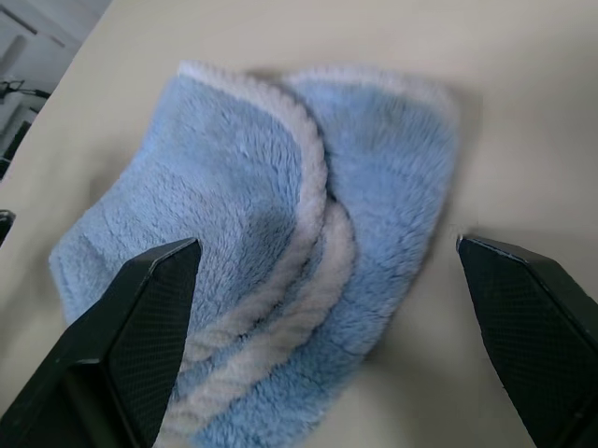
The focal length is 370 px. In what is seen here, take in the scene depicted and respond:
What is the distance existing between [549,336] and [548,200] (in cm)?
3.8

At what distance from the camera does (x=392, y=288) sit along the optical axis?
95mm

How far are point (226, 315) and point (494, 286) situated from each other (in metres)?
0.071

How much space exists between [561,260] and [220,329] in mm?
89

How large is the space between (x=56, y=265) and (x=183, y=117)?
93 millimetres

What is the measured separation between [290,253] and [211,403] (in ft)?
0.158

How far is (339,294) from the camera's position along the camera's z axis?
0.100 m

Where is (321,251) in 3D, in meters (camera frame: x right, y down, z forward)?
(0.008, 0.008, 0.105)

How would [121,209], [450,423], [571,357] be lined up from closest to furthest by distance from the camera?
[571,357] < [450,423] < [121,209]

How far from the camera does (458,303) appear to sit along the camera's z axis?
0.294 ft

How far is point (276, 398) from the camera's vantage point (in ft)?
0.323

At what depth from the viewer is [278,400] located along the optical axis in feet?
0.322

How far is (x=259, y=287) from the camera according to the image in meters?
0.110

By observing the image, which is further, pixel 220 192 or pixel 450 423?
pixel 220 192

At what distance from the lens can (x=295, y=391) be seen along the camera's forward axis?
97 millimetres

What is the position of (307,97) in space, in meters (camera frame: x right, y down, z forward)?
(0.005, -0.043, 0.125)

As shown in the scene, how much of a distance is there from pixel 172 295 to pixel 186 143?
92 mm

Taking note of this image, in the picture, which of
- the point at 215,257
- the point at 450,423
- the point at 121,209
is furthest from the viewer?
the point at 121,209

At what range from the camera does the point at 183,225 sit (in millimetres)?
134

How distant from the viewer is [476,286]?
84 mm

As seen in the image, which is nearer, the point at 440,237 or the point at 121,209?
the point at 440,237

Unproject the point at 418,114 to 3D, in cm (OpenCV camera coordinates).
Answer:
(3.5, -3.1, 10.3)

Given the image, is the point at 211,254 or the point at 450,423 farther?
the point at 211,254
